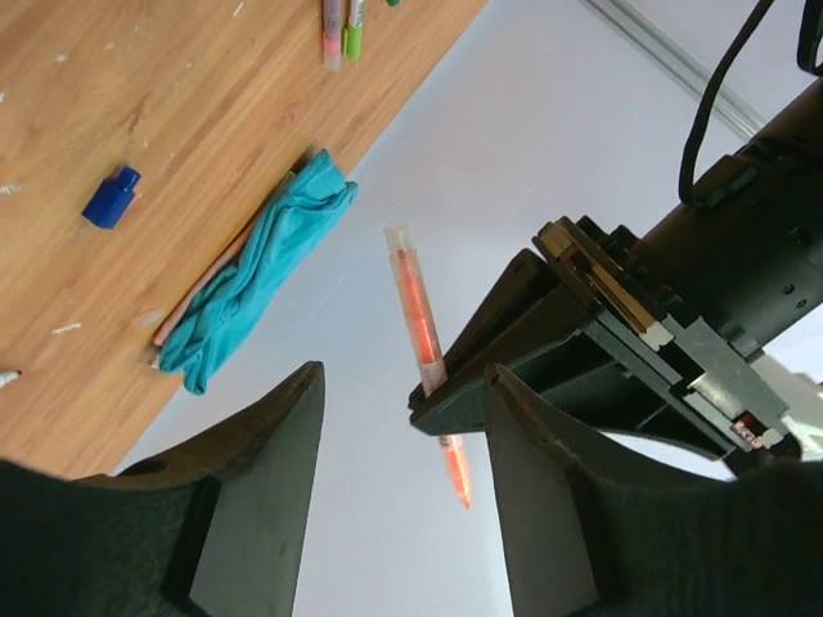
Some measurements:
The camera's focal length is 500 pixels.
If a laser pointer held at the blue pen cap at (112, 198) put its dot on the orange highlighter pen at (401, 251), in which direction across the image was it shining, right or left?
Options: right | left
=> right
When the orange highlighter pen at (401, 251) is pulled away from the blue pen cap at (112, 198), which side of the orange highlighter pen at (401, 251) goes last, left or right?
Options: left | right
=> left
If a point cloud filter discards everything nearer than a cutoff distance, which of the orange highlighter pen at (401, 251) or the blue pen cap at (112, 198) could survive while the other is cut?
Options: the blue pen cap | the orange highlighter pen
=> the blue pen cap
